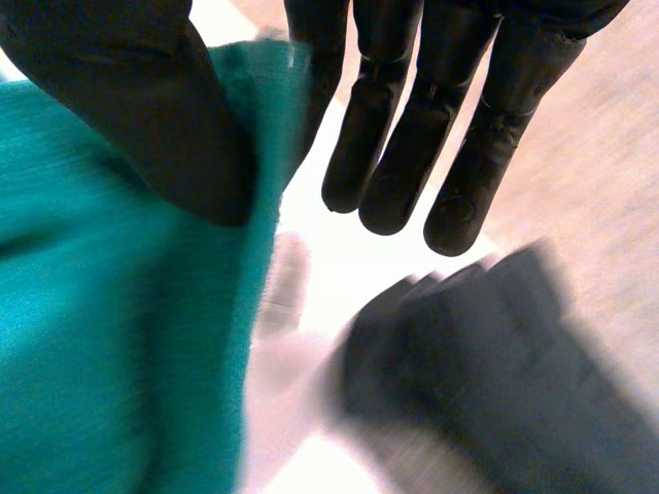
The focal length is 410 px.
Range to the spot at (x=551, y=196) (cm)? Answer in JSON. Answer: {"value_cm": 57.3}
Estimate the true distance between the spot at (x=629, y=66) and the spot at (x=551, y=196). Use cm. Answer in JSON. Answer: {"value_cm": 17.7}
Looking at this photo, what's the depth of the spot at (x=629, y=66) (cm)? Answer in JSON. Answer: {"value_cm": 48.2}
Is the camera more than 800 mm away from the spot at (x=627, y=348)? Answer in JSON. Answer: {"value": false}
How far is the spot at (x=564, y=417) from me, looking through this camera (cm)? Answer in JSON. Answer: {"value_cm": 19.4}
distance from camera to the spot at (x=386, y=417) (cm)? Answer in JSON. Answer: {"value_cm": 23.4}
